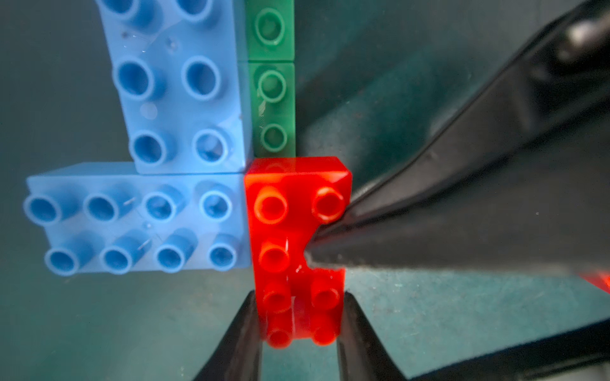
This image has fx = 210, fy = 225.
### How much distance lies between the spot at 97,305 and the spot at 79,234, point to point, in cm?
7.3 cm

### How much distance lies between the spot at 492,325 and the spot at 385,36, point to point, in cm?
18.4 cm

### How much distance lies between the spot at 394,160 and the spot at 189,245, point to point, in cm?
9.5 cm

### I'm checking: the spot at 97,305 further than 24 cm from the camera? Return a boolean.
False

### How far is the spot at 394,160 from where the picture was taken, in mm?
105 mm

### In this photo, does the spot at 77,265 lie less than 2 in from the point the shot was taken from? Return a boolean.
False

